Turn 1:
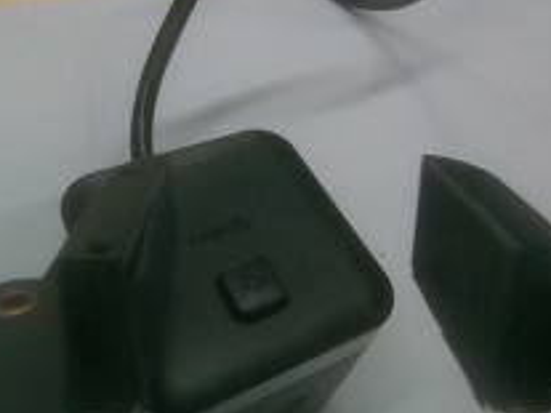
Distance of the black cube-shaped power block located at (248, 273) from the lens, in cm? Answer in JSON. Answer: {"estimate_cm": 11.9}
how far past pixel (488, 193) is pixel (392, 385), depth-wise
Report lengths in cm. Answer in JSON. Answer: {"estimate_cm": 8.5}
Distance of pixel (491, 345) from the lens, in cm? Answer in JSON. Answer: {"estimate_cm": 8.2}
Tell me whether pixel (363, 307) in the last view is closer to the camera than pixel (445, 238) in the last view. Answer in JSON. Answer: {"estimate": false}
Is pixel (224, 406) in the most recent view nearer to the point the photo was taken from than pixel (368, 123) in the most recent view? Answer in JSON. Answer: {"estimate": true}
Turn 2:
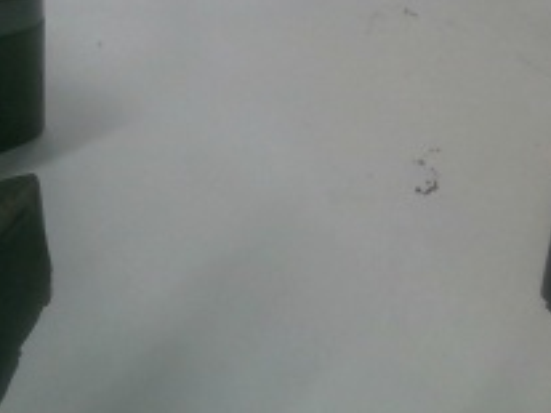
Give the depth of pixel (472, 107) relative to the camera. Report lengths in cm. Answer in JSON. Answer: {"estimate_cm": 26.8}
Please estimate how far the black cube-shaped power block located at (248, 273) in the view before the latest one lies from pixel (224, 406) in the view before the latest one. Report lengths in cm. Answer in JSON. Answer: {"estimate_cm": 2.6}
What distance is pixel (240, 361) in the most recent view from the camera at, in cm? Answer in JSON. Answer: {"estimate_cm": 15.9}
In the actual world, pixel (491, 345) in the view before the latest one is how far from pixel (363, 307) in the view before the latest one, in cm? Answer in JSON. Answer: {"estimate_cm": 4.2}
